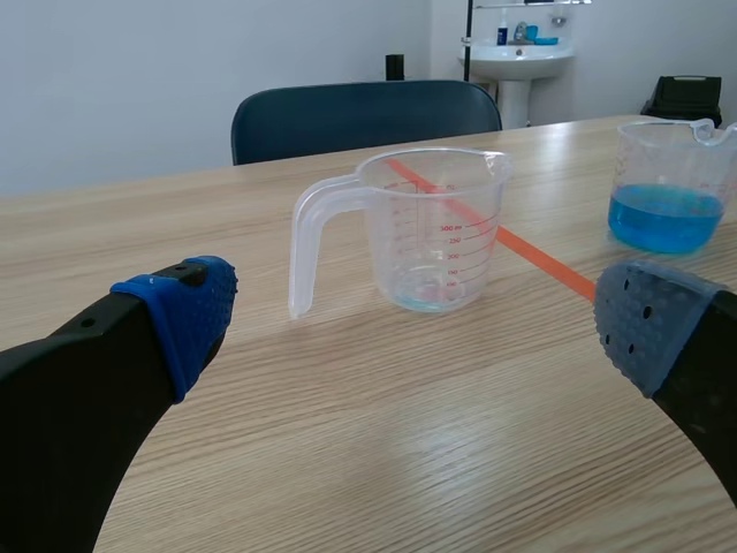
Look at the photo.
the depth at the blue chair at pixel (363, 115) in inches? 29.4
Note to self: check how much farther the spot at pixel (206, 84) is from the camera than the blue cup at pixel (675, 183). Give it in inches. 46.9
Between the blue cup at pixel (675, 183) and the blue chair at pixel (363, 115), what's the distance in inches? 20.7
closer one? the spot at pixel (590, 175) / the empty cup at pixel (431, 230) empty cup at pixel (431, 230)
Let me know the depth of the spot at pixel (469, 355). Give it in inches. 10.3
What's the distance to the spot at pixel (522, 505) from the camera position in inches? 7.2
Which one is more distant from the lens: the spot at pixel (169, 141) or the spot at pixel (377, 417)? spot at pixel (169, 141)
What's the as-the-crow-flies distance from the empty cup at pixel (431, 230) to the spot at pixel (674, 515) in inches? 6.6
